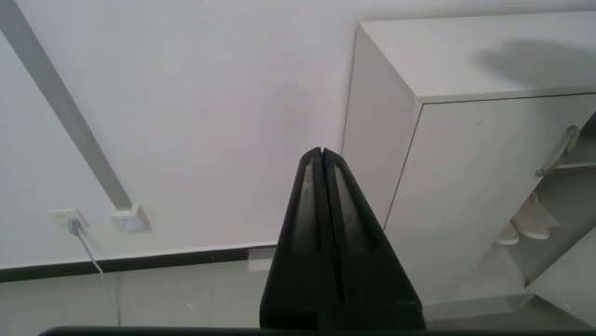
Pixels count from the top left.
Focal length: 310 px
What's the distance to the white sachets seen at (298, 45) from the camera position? I can't see the white sachets here.
So which is further, the cabinet seen at (467, 56) or pixel (169, 94)? pixel (169, 94)
Distance of pixel (565, 213) from camera < 1.4 m? yes
If you measured straight from pixel (470, 295) to pixel (27, 135) with a ruler, what would you get? about 1.114 m
